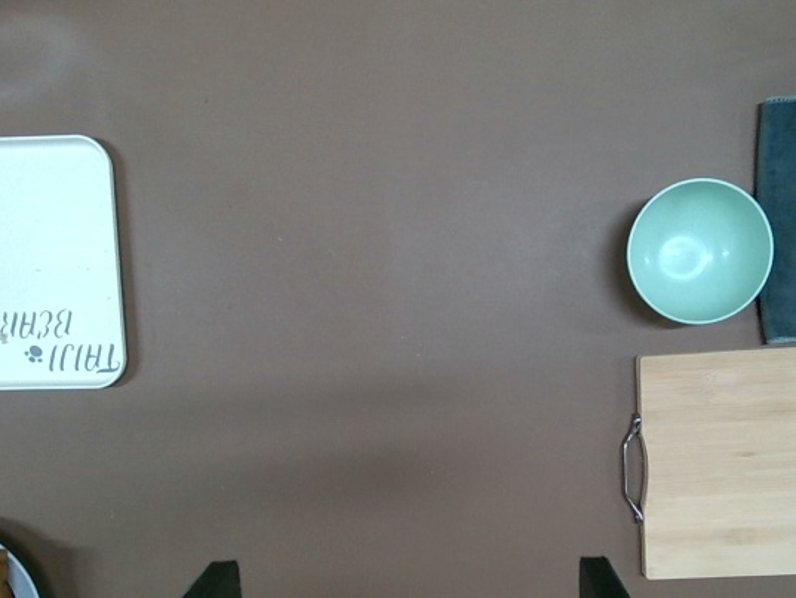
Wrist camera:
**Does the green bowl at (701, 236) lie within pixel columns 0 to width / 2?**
no

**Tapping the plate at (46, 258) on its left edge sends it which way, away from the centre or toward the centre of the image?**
toward the centre

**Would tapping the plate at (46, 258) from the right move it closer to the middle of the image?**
no

